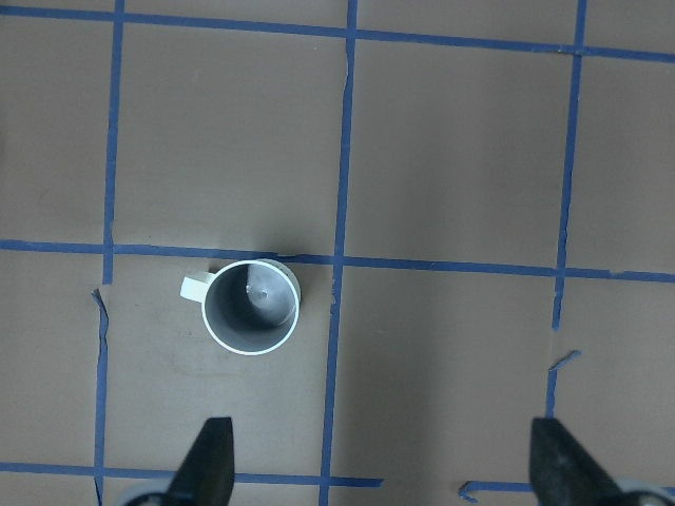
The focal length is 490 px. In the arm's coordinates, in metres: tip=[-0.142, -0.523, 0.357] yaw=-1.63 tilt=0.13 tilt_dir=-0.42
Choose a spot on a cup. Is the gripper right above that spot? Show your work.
Cup: at (252, 308)
Going straight down, the gripper lands at: (339, 312)
Error right in the picture ≈ -0.092 m
Error up in the picture ≈ 0.006 m
Picture right, in the arm's axes = (cos(yaw), sin(yaw)) = (cos(-1.63), sin(-1.63)) = (-0.059, -0.998)
Picture up, in the arm's axes = (-sin(yaw), cos(yaw)) = (0.998, -0.059)
Move = error right × picture right + error up × picture up = -0.092 × (-0.059, -0.998) + 0.006 × (0.998, -0.059) = (0.011, 0.091) m
Goal = tip + move = (-0.142, -0.523) + (0.011, 0.091) = (-0.131, -0.432) m
Length of the move = √(0.011² + 0.091²) = 0.092 m
Lined up (within 0.02 m)? 0.092 ≥ 0.02, so no
